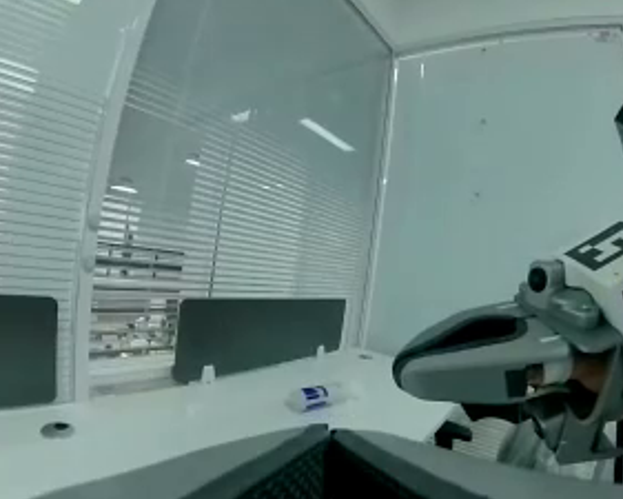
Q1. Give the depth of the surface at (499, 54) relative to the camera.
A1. Around 1304 millimetres.

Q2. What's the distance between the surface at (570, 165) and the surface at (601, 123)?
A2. Around 229 millimetres.

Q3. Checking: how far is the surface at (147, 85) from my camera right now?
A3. Around 675 millimetres.

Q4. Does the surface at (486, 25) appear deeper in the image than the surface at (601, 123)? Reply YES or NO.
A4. YES.

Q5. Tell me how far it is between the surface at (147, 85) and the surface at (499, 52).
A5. Around 1487 millimetres.

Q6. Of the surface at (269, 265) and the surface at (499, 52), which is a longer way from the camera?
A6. The surface at (499, 52).

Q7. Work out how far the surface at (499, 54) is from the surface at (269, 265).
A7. Around 1404 millimetres.

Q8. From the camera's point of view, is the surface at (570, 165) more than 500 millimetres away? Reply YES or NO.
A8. YES.

